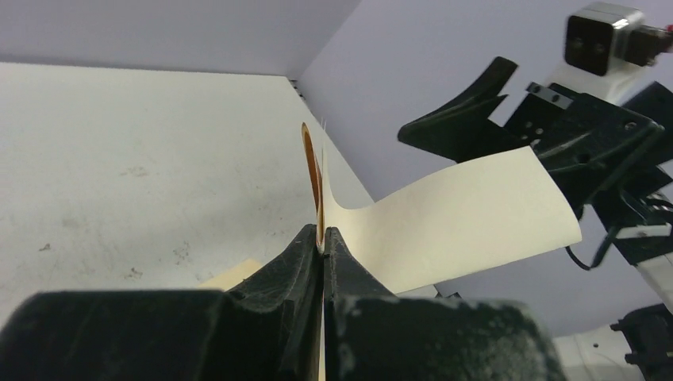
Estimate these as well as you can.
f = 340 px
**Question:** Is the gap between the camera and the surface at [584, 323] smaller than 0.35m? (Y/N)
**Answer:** N

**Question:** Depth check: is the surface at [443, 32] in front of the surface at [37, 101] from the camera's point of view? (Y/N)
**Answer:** N

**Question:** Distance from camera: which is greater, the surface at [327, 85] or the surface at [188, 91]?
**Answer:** the surface at [327, 85]

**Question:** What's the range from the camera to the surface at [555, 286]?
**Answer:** 0.769m

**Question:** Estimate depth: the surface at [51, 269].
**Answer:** 0.380m

